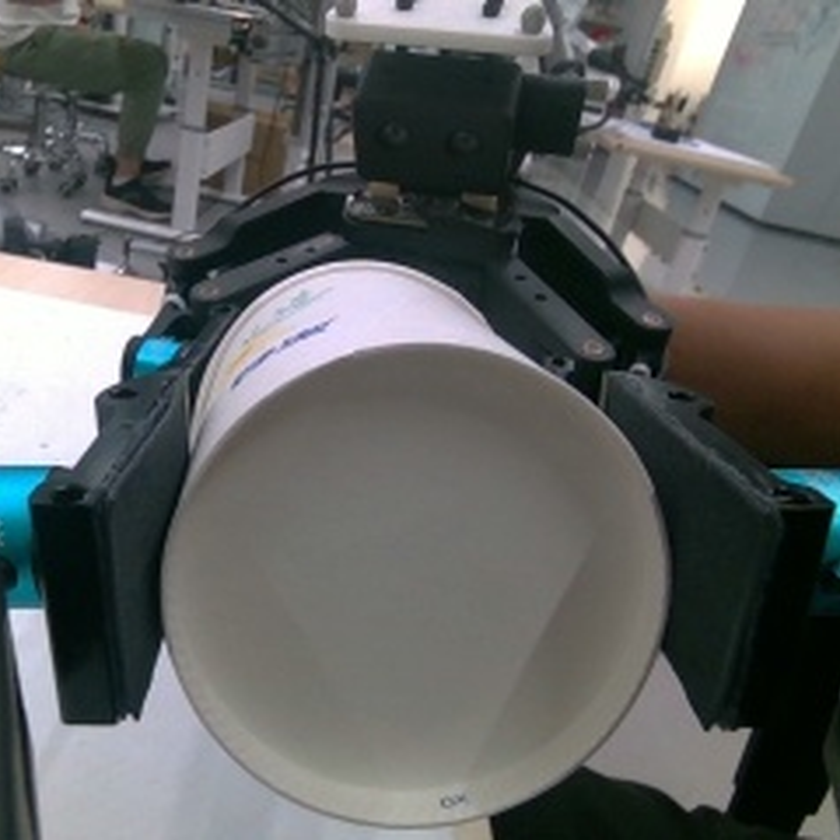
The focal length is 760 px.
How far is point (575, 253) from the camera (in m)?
0.20
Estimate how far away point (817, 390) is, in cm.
31.5
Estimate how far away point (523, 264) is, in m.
0.20
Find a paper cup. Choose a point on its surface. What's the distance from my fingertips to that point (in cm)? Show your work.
Where the fingertips would meet: at (396, 461), depth ≈ 11.2 cm
Paper cup: at (414, 568), depth ≈ 8.2 cm
Ahead = object depth − fingertip depth = 8.2 − 11.2 = -3.0 cm
Right of the fingertips ≈ -0.1 cm
Down from the fingertips ≈ 1.0 cm
Straight-line distance = √(ahead² + right² + down²) = √((-3.0)² + (-0.1)² + 1.0²) = 3.2 cm
